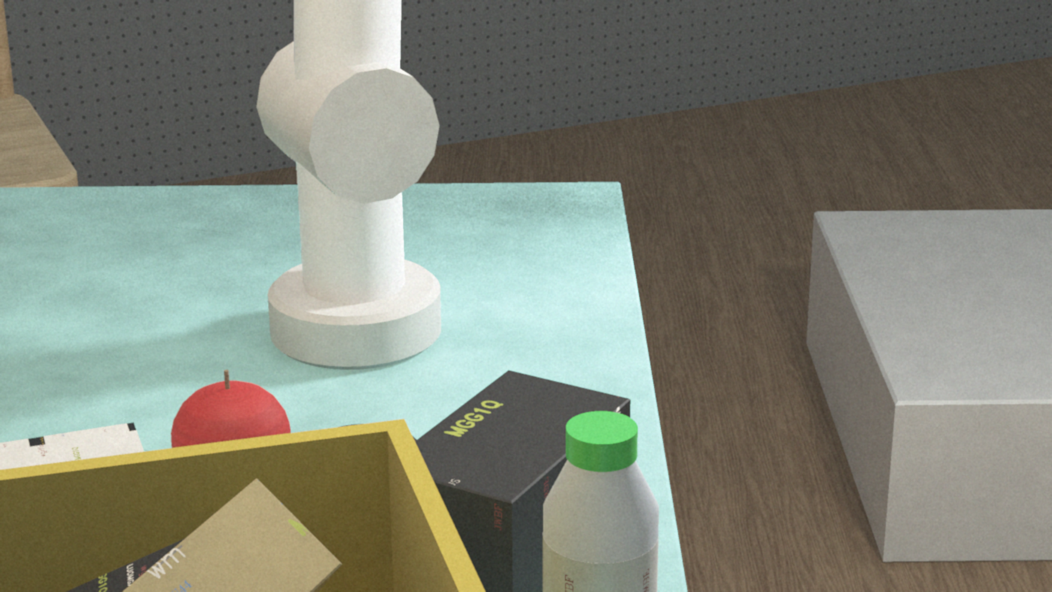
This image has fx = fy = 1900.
Is it the bottle at (600, 512) or the spot at pixel (1050, 411) that's farther from the camera? -> the spot at pixel (1050, 411)
From the camera, how far is the spot at pixel (702, 357)? -> 2.99 m
I want to know how far the spot at pixel (560, 505) is from the bottle at (600, 512). -> 0.02 m
